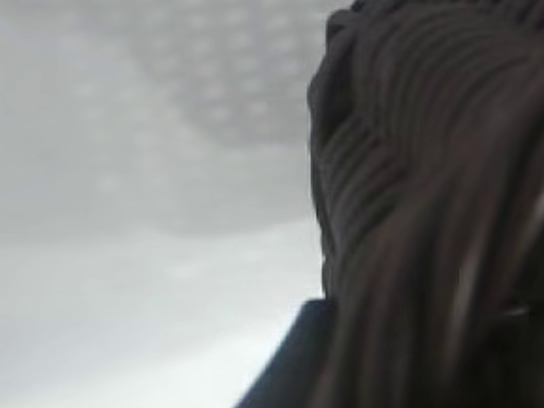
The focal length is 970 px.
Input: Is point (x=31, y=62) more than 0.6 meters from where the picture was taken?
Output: No.
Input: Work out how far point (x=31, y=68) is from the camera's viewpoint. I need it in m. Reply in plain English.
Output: That's 0.236 meters.
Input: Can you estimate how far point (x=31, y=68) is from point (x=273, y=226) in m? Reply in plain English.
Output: Close to 0.075 meters.
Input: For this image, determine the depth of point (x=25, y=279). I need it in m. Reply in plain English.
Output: 0.253 meters.
